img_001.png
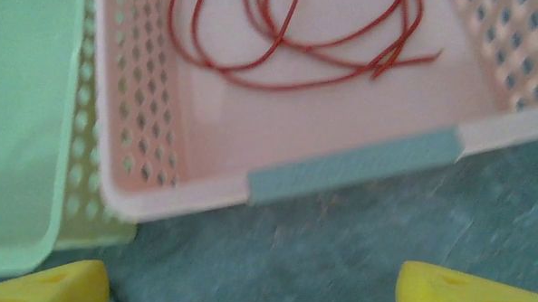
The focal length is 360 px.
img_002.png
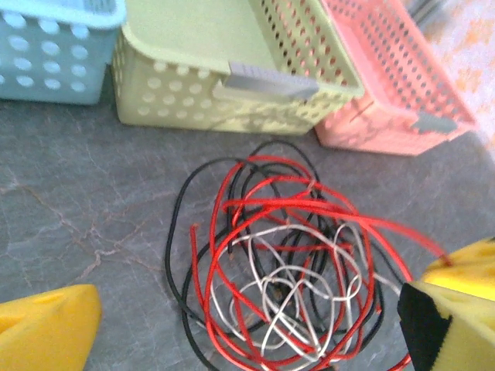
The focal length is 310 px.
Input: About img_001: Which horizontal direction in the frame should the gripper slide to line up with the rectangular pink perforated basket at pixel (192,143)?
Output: left
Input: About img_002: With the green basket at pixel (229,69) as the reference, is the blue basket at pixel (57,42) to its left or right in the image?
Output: left
